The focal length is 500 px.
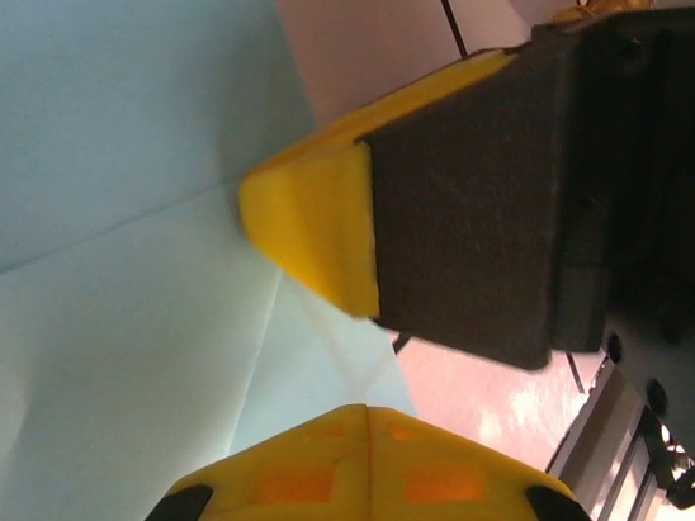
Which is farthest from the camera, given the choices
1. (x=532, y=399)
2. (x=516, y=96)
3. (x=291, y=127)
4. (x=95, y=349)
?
(x=532, y=399)

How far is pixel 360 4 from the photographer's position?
13.9 cm

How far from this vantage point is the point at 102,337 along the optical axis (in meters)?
0.096

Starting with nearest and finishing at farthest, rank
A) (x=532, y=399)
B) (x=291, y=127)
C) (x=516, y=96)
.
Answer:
(x=516, y=96), (x=291, y=127), (x=532, y=399)

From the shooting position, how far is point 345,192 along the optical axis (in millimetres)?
86

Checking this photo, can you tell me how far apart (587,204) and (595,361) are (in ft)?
0.583

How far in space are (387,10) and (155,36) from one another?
73 mm

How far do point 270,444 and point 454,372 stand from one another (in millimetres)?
103

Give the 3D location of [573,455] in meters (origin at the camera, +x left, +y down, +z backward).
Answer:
(-0.101, 0.087, -0.222)

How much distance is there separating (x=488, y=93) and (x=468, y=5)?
11.7cm

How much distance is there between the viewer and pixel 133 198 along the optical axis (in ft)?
0.328

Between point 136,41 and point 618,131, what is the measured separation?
93 mm

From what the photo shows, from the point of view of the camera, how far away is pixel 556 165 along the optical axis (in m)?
0.078

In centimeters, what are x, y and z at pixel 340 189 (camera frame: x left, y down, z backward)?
(0.1, -1.2, -8.6)

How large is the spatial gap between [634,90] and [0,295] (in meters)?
0.111

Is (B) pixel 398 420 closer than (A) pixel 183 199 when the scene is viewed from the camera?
Yes

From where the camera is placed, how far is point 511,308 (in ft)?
0.292

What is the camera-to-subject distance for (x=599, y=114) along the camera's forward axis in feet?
0.269

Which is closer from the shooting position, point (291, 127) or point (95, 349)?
point (95, 349)

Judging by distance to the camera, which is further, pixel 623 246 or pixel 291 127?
pixel 291 127

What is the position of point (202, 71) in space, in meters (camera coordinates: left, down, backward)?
(0.032, -0.041, -0.109)

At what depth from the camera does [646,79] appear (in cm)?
7.9

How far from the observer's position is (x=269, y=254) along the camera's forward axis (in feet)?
0.359
